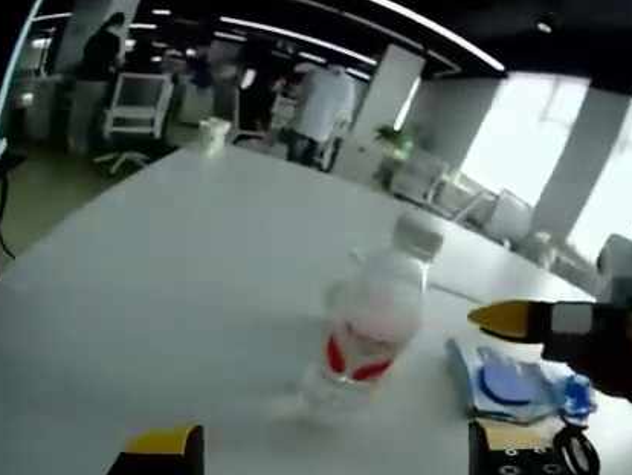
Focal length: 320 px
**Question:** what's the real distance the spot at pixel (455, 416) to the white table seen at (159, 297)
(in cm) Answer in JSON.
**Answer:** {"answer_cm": 33.7}

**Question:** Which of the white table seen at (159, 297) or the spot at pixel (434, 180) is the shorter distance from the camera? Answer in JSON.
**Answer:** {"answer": "white table seen at (159, 297)"}

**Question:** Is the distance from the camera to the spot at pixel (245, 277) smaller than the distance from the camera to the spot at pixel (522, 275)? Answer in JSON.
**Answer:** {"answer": true}

